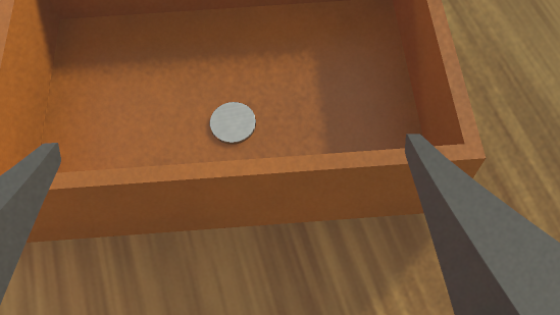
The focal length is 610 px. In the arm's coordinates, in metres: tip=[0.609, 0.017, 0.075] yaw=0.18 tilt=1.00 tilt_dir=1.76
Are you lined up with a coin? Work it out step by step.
Coin: at (233, 122)
Where the gripper would land if it went straight down: (252, 260)
Gap right in the image: about -0.008 m
Gap up in the image: about 0.057 m
Image right, in the arm's axes = (cos(yaw), sin(yaw)) = (cos(0.18), sin(0.18)) = (0.984, 0.179)
Image up, in the arm's axes = (-sin(yaw), cos(yaw)) = (-0.179, 0.984)
Move = gap right * image right + gap up * image up = -0.008 * (0.984, 0.179) + 0.057 * (-0.179, 0.984) = (-0.018, 0.055) m
Target = tip + move = (0.609, 0.017) + (-0.018, 0.055) = (0.591, 0.072) m
Length of the move = sqrt((-0.018)^2 + 0.055^2) = 0.058 m
Lined up (within 0.02 m)? 0.058 >= 0.02, so no
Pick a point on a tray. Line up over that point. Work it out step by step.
Tray: at (207, 41)
Where the gripper would land if it went straight down: (252, 260)
Gap right in the image: about -0.021 m
Gap up in the image: about 0.103 m
Image right, in the arm's axes = (cos(yaw), sin(yaw)) = (cos(0.18), sin(0.18)) = (0.984, 0.179)
Image up, in the arm's axes = (-sin(yaw), cos(yaw)) = (-0.179, 0.984)
Move = gap right * image right + gap up * image up = -0.021 * (0.984, 0.179) + 0.103 * (-0.179, 0.984) = (-0.039, 0.098) m
Target = tip + move = (0.609, 0.017) + (-0.039, 0.098) = (0.570, 0.115) m
Length of the move = sqrt((-0.039)^2 + 0.098^2) = 0.105 m
Lined up before moving (within 0.02 m)? 0.105 >= 0.02, so no
